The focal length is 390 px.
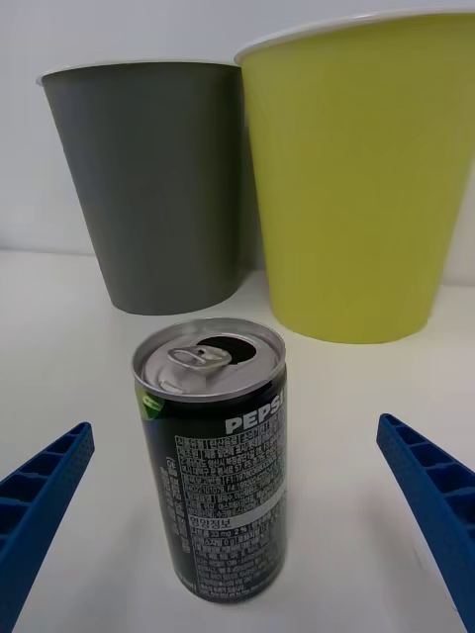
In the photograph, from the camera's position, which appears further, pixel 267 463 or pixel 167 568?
pixel 167 568

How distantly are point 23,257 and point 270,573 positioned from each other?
2.208 ft

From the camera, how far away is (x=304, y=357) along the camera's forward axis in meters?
0.324

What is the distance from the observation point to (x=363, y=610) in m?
0.149

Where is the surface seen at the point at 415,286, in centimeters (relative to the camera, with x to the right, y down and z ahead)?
(14.9, -2.7, 31.8)

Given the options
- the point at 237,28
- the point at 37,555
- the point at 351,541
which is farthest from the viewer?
the point at 237,28

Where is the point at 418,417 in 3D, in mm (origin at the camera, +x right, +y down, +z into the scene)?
(119, 63, 248)

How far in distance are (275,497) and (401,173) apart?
22.9cm

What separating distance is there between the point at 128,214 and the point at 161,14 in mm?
267

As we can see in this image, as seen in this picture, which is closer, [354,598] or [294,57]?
[354,598]

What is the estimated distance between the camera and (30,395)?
295 mm

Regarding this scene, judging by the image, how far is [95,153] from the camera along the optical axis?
1.114 ft

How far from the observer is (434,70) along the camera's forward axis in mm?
233

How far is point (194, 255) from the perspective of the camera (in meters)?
0.390

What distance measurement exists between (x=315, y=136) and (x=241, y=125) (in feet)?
0.482

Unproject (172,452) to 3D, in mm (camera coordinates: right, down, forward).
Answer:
(-19, 42, 121)

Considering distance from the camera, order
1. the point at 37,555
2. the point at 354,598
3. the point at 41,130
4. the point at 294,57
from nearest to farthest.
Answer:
the point at 37,555
the point at 354,598
the point at 294,57
the point at 41,130

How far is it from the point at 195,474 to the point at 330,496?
0.350ft

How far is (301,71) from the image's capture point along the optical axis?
0.812 ft

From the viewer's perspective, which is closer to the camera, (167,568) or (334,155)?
(167,568)

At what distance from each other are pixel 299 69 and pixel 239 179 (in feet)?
0.563

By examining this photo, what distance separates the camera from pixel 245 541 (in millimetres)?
137

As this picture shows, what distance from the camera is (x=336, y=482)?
206mm
